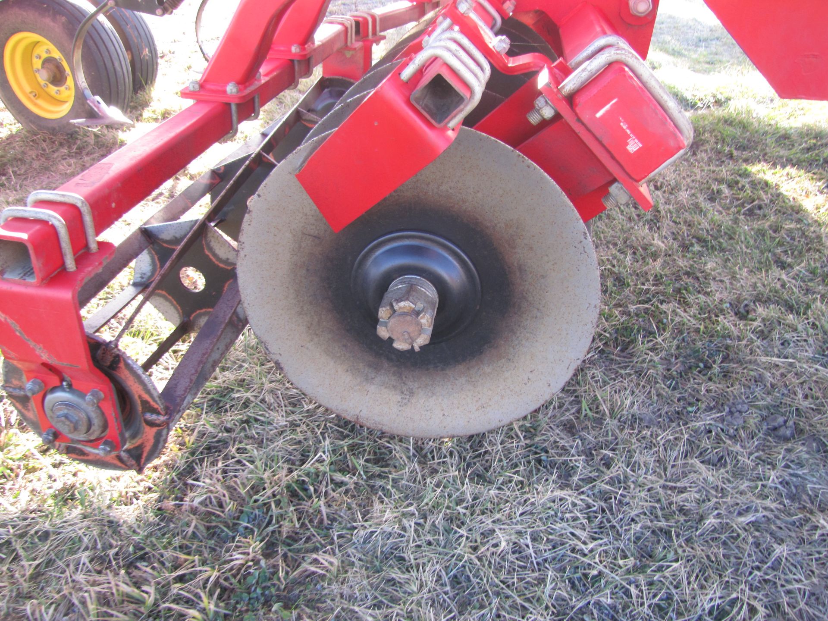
From the lens, the rusty axle bolt at [408, 313] is about 103.7 cm away.
From the lens, the spot at [729, 454] is about 136.0 cm away.
From the lens, the metal clamp bracket at [642, 77] is about 90.6 cm away.
From the lens, the spot at [789, 52] is about 96.3 cm away.
From the lens, the spot at [504, 509] is about 123.4 cm away.
From the lens, the spot at [106, 382] is about 104.0 cm away.
